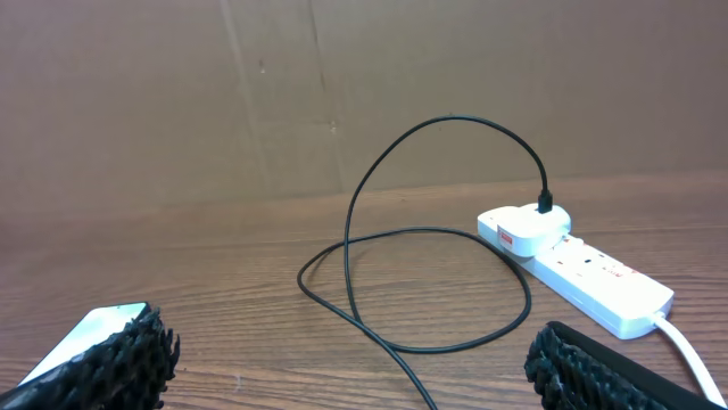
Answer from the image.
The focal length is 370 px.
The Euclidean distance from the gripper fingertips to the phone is 0.440 meters.
